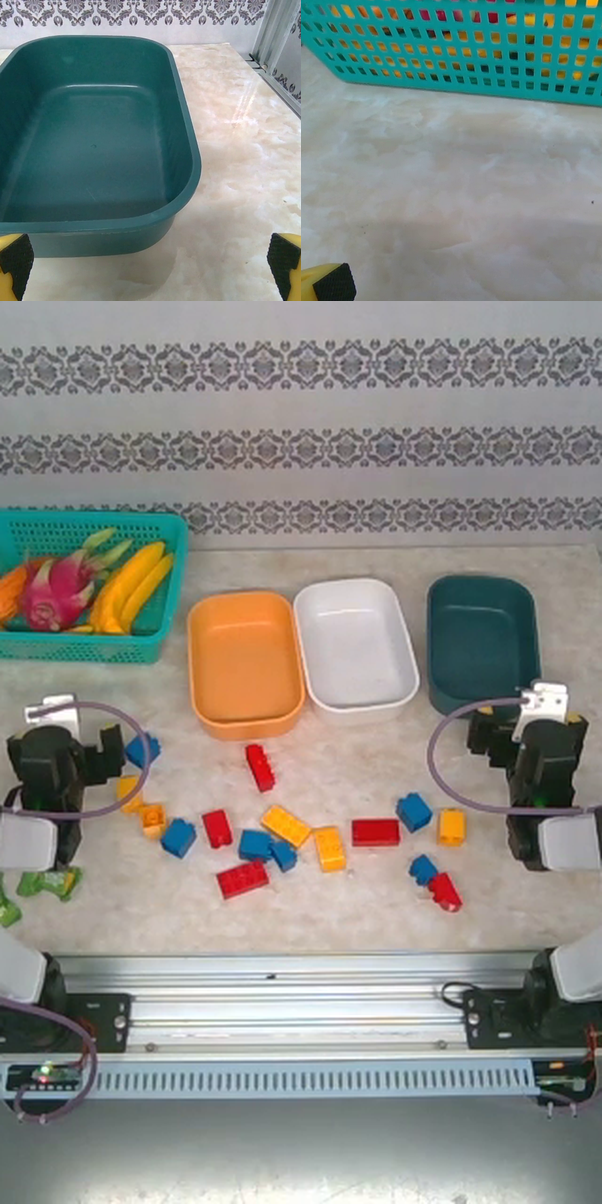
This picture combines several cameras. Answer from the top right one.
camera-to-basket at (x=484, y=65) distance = 215 mm
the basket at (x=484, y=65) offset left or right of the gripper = 9 mm left
